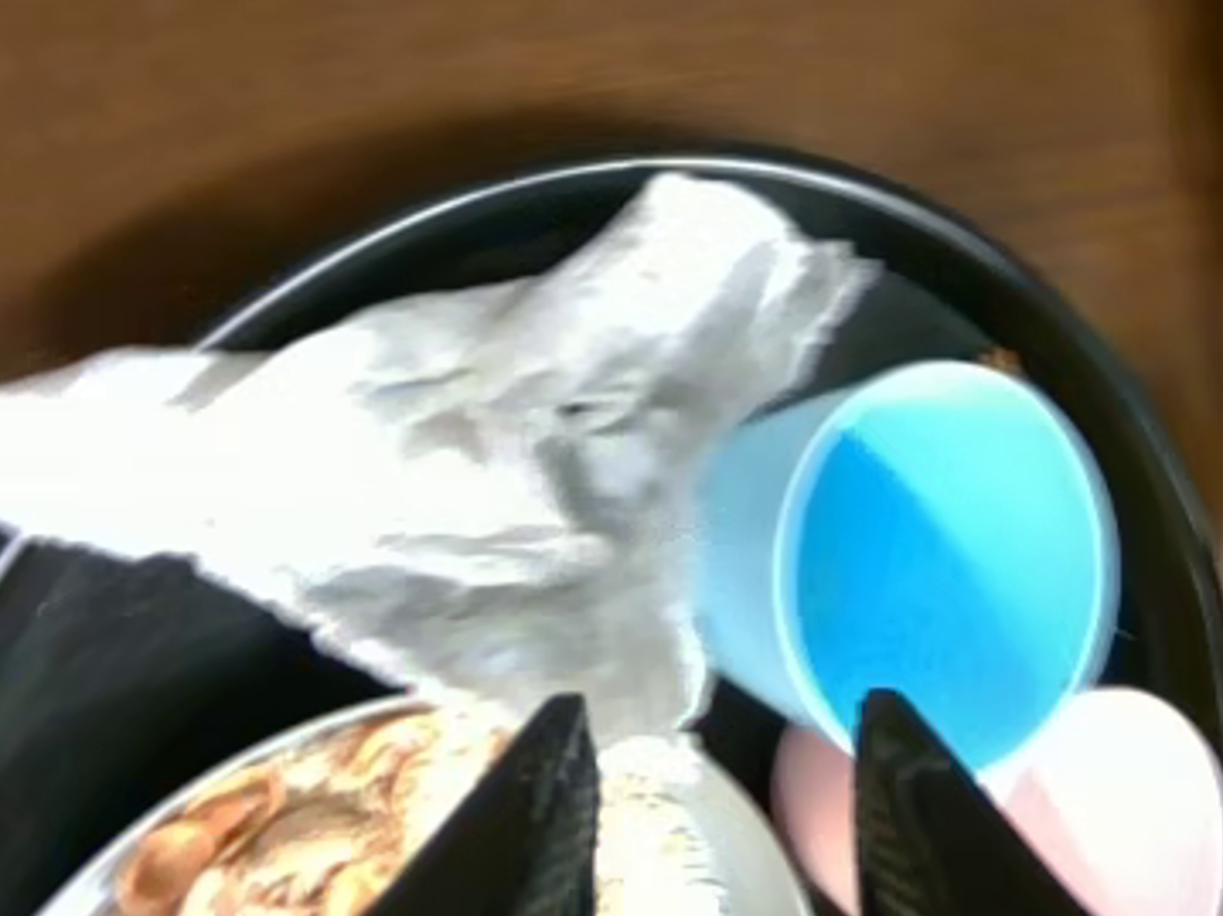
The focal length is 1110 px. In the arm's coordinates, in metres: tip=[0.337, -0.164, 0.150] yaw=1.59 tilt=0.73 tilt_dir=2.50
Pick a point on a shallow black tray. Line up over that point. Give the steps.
Shallow black tray: at (100, 675)
Where the gripper would land: (385, 586)
Error right in the picture ~ -0.049 m
Error up in the picture ~ -0.016 m
Picture right, in the arm's axes = (cos(yaw), sin(yaw)) = (cos(1.59), sin(1.59)) = (-0.019, 1.000)
Picture up, in the arm's axes = (-sin(yaw), cos(yaw)) = (-1.000, -0.019)
Move = error right * picture right + error up * picture up = -0.049 * (-0.019, 1.000) + (-0.016) * (-1.000, -0.019) = (0.017, -0.049) m
Target = tip + move = (0.337, -0.164) + (0.017, -0.049) = (0.354, -0.213) m
Distance to move = sqrt(0.017**2 + (-0.049)**2) = 0.052 m
Lined up before the move (within 0.02 m)? 0.052 >= 0.02, so no
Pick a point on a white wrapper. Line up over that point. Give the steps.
White wrapper: at (417, 475)
Where the gripper would land: (385, 586)
Error right in the picture ~ 0.006 m
Error up in the picture ~ 0.023 m
Picture right, in the arm's axes = (cos(yaw), sin(yaw)) = (cos(1.59), sin(1.59)) = (-0.019, 1.000)
Picture up, in the arm's axes = (-sin(yaw), cos(yaw)) = (-1.000, -0.019)
Move = error right * picture right + error up * picture up = 0.006 * (-0.019, 1.000) + 0.023 * (-1.000, -0.019) = (-0.023, 0.006) m
Target = tip + move = (0.337, -0.164) + (-0.023, 0.006) = (0.314, -0.158) m
Distance to move = sqrt((-0.023)**2 + 0.006**2) = 0.024 m
Lined up before the move (within 0.02 m)? 0.024 >= 0.02, so no
